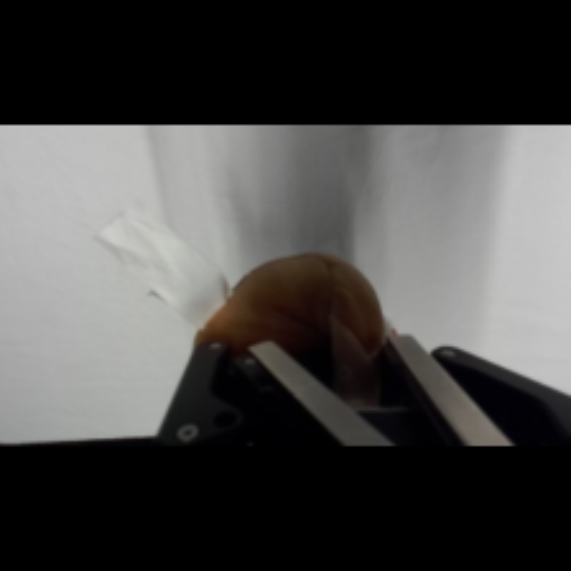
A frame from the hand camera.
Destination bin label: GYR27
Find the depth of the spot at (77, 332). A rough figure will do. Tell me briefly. About 39 centimeters from the camera.
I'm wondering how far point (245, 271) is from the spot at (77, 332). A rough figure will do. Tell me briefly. Roughly 23 centimeters.
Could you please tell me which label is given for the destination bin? The destination bin's label is GYR27.
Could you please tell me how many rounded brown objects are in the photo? There is one rounded brown object.
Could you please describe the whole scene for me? A black gripper with pale metallic strips reaches in from the bottom of the view, with a rounded, shiny brown object at its jaws. A whitish, slightly crumpled strip sticks out to the left of the object. The background is plain white and grey with soft shadows, and black bands run along the top and bottom of the picture.
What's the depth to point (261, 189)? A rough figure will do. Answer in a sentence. It's roughly 32 centimeters from the lens.
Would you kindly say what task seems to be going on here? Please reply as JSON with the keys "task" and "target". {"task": "gripping or reaching for an object", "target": "rounded brown object"}
